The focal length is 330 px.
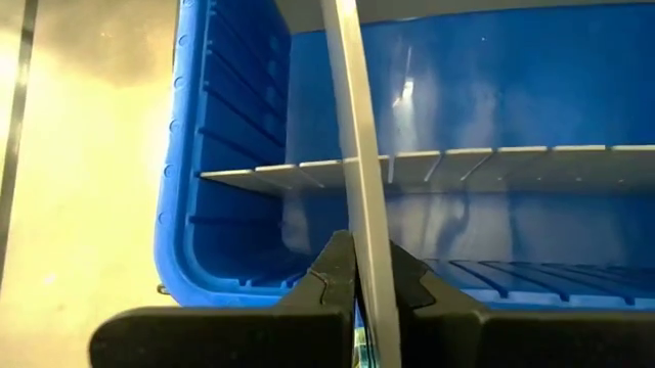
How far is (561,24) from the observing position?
1.188 ft

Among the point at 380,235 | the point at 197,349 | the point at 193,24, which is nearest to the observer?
the point at 197,349

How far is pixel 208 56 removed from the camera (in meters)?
0.26

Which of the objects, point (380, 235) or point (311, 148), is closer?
point (380, 235)

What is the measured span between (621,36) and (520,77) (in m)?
0.11

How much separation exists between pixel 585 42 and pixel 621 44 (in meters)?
0.03

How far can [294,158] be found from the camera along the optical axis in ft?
1.29

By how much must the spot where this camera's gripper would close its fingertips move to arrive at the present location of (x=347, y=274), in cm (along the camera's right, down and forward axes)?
(-0.6, 0.0, -3.8)

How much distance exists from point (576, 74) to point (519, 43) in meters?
0.07

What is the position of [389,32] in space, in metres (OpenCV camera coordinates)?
(0.071, -0.185, 0.394)

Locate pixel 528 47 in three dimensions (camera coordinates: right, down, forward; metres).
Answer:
(0.221, -0.155, 0.365)

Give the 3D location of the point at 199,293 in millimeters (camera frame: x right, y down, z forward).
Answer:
(-84, 69, 212)

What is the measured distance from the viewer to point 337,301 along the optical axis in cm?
6.0

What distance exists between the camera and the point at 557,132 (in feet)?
1.14

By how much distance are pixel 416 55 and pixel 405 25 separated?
1.63 inches

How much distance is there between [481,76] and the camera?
0.37 meters

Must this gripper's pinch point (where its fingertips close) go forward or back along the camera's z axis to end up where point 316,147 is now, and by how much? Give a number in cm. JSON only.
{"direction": "forward", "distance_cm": 28.0}

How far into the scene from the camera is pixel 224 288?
220 millimetres

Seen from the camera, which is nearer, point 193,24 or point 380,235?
point 380,235

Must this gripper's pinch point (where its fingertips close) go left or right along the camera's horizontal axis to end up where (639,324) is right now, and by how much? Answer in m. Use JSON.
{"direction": "right", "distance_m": 0.023}

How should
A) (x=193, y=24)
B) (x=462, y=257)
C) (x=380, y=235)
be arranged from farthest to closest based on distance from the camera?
(x=462, y=257) > (x=193, y=24) > (x=380, y=235)

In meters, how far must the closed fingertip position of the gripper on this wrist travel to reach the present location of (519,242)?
0.31

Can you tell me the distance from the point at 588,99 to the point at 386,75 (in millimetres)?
215

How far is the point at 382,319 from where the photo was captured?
0.06 meters

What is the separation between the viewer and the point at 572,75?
35.3 cm

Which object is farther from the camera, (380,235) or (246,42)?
(246,42)

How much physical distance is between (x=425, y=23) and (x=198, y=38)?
0.27 m
